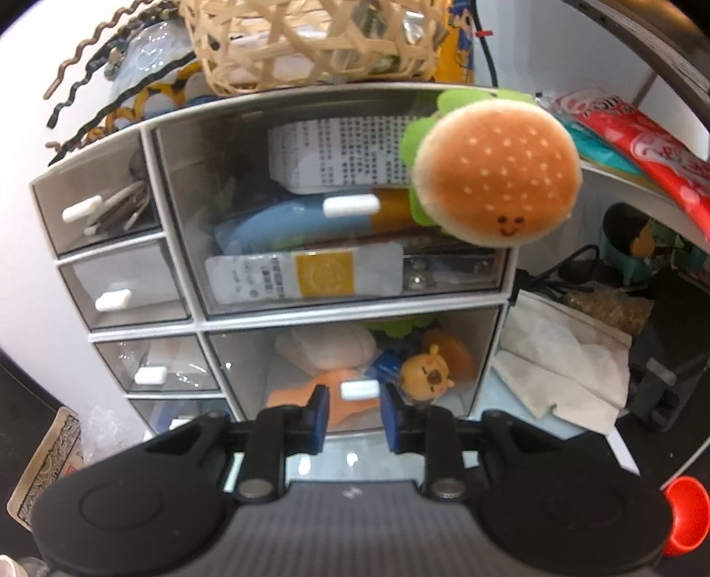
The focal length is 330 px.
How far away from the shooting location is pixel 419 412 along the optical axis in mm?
97

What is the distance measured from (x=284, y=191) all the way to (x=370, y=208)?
0.149 ft

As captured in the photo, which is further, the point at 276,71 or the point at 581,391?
the point at 581,391

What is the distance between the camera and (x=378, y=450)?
0.610ft

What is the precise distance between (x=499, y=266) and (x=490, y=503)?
11.2 centimetres

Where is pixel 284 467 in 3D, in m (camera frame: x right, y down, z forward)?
(-0.015, 0.035, 0.067)

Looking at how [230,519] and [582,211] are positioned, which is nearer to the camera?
[230,519]

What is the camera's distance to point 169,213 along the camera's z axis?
0.362ft

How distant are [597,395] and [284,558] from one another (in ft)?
0.737

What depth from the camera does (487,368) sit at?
0.171m

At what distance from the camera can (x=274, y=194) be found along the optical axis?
0.132 metres

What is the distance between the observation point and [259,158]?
12.0 cm

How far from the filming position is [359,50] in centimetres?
7.7

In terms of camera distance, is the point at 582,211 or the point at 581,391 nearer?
the point at 581,391

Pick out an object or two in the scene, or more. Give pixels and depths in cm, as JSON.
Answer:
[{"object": "burger plush", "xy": [495, 177], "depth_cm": 8.4}, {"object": "wicker basket", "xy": [306, 40], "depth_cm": 7.2}, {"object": "drawer cabinet", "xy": [195, 320], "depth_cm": 13.8}]

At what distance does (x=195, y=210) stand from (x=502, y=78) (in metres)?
0.275

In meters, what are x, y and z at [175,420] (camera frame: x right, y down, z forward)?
(-0.112, 0.068, 0.178)

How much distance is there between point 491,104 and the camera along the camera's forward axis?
0.245ft
